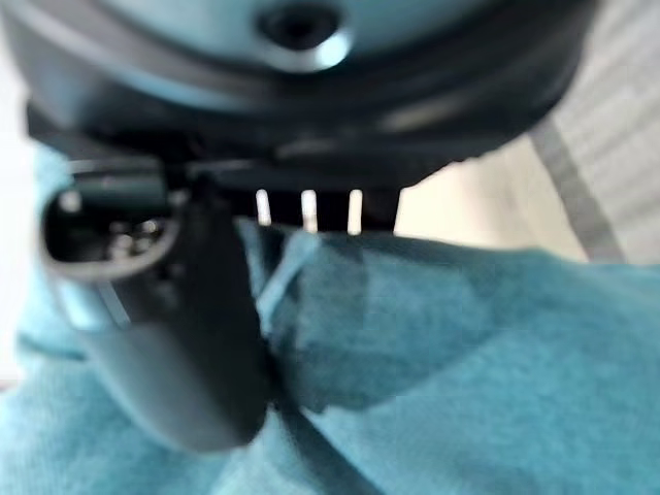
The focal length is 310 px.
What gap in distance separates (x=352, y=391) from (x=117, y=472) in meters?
0.07

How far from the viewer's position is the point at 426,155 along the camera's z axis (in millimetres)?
63

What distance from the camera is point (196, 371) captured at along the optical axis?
63 millimetres

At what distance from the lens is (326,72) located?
4.6 centimetres

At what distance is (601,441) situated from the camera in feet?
0.23

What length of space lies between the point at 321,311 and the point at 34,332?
3.17 inches

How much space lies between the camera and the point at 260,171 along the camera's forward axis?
0.07 meters

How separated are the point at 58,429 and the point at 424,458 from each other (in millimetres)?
95

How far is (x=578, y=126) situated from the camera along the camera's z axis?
72.4 centimetres

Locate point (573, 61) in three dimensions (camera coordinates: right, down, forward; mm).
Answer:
(43, -34, 54)

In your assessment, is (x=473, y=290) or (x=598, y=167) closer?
(x=473, y=290)

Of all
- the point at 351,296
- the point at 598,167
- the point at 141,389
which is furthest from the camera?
the point at 598,167

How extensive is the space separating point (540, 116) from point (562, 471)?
0.252 ft

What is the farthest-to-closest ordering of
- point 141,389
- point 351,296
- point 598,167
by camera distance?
point 598,167 > point 351,296 > point 141,389

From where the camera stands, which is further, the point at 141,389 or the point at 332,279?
the point at 332,279

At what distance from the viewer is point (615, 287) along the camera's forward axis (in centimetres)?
8.8

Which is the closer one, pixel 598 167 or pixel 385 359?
pixel 385 359

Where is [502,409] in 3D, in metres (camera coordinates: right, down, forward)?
(0.040, 0.035, 0.073)

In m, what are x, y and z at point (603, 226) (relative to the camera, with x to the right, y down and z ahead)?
(0.571, -0.066, 0.648)

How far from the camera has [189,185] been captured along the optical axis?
0.205ft

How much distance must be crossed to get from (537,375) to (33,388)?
0.433 feet

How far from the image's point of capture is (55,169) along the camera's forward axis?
0.245 ft
